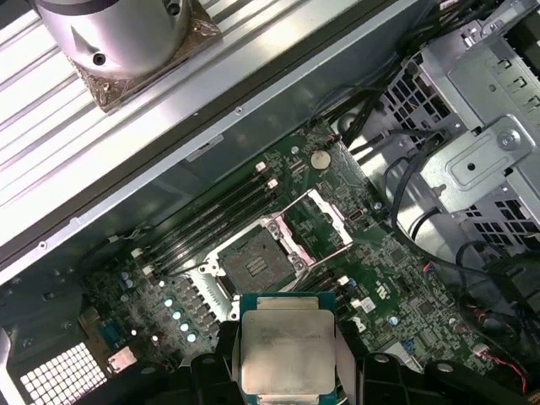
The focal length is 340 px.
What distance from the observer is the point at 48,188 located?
0.372 metres

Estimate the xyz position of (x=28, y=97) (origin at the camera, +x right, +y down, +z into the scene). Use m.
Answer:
(-0.276, -0.125, 0.381)

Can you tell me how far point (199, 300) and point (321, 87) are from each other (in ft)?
0.741

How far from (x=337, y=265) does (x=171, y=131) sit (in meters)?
0.214

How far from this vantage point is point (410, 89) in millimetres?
296

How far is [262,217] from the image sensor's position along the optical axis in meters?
0.335

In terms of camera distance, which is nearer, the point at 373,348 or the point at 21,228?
the point at 373,348

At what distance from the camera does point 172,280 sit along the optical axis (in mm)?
336

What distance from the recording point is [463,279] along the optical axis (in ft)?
1.061

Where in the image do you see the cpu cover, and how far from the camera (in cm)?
(318, 221), 33.7 cm

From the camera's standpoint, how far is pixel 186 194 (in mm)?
313

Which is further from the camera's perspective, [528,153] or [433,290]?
[433,290]

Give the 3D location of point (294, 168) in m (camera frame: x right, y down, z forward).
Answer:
(0.027, -0.039, 0.342)

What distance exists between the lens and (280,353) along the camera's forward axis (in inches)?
5.97

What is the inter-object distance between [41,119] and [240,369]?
0.376 m

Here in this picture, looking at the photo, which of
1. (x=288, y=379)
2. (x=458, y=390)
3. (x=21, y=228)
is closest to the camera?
(x=458, y=390)

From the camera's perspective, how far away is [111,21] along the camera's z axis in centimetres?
29.6

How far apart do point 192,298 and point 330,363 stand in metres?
0.207
